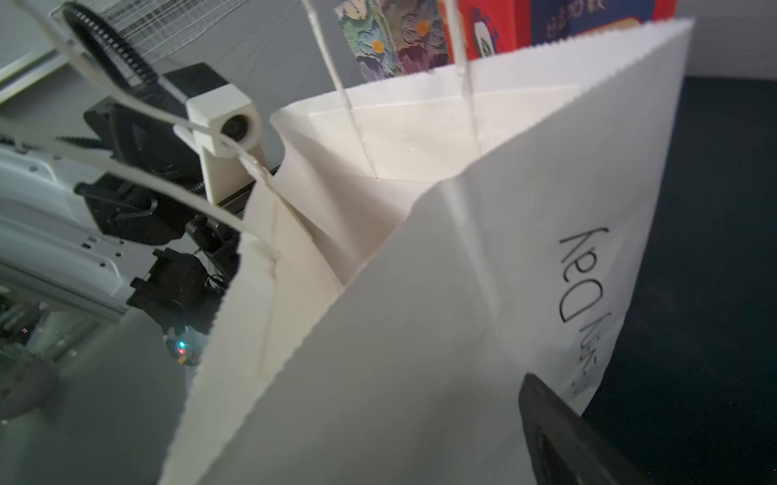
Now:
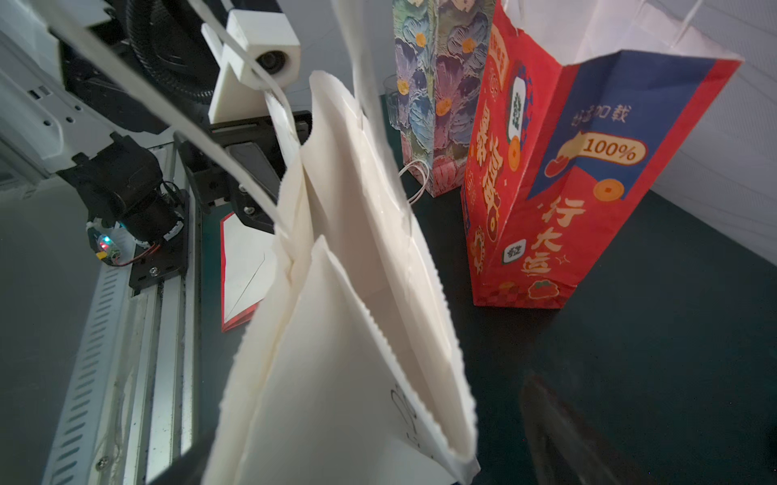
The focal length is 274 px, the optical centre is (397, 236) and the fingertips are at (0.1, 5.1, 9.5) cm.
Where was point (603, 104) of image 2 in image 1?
[573, 2]
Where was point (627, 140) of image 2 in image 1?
[616, 22]
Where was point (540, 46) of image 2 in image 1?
out of view
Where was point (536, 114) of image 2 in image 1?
[506, 44]
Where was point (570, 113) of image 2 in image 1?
[541, 24]
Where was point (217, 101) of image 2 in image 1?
[208, 184]
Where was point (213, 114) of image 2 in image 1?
[211, 197]
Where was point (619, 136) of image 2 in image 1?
[605, 24]
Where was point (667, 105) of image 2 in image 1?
out of view
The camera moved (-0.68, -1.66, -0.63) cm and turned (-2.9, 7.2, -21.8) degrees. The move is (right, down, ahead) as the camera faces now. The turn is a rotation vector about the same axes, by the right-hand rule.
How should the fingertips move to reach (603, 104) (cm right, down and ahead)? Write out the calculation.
Same point in image 1: (573, 2)
Lens distortion: small, but non-square pixels can throw off triangulation
Estimated depth ≈ 18.7 cm
Right of the camera ≈ 14.1 cm
Down from the camera ≈ -8.5 cm
From the fingertips = (right, down, depth) − fingertips = (14.1, -8.5, 18.7) − (0.1, 5.1, 9.5) = (14.0, -13.6, 9.2) cm
Would the fingertips close on that exact spot? no
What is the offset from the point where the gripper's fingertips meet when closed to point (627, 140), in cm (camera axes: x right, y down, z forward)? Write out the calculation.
Same point in image 1: (616, 22)
Lens distortion: small, but non-square pixels can throw off triangulation
Estimated depth ≈ 19.6 cm
Right of the camera ≈ 16.4 cm
Down from the camera ≈ -6.4 cm
From the fingertips = (right, down, depth) − fingertips = (16.4, -6.4, 19.6) − (0.1, 5.1, 9.5) = (16.3, -11.5, 10.1) cm
Would the fingertips close on that exact spot? no
